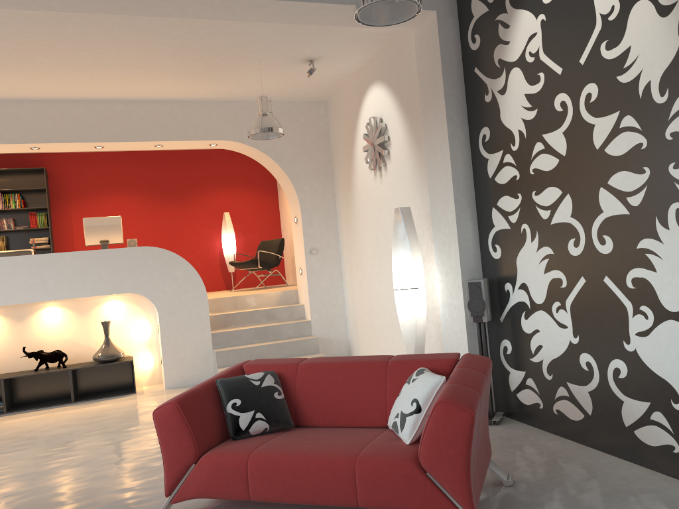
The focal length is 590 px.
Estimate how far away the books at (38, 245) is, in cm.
924.5
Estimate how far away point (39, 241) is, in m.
9.223
